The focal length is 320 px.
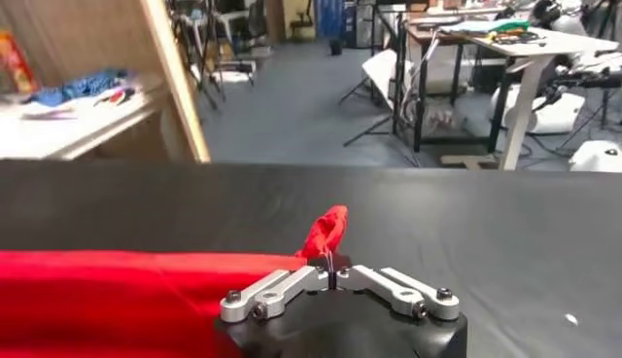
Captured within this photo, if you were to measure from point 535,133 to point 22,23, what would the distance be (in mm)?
2934

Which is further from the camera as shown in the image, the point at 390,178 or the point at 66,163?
the point at 66,163

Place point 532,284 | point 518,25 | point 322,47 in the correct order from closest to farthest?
point 532,284 → point 518,25 → point 322,47

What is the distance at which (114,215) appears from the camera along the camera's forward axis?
451 millimetres

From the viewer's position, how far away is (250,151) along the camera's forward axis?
252.3 centimetres

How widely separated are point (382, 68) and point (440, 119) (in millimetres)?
791

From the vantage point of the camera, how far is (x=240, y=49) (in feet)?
18.30

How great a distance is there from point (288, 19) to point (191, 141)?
643.8 centimetres

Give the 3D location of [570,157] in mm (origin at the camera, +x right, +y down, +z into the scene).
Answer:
(1624, -170, 2001)

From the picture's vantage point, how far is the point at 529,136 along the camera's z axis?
7.451 ft

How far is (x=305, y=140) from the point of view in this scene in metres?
2.57

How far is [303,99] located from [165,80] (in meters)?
2.42

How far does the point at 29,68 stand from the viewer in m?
1.31

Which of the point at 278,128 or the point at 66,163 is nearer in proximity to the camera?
the point at 66,163

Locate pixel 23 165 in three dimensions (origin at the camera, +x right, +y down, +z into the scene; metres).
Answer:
(-0.565, -0.035, 0.617)

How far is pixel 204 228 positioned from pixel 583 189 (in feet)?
1.63

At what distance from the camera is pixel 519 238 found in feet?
1.15

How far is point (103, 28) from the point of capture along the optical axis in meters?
1.25

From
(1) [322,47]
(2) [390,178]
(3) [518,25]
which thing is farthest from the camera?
(1) [322,47]

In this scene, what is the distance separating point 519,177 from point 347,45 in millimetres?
6015

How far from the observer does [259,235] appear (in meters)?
0.39

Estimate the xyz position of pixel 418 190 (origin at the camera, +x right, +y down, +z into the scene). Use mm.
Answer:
(146, 8, 444)

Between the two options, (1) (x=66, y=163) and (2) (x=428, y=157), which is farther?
(2) (x=428, y=157)
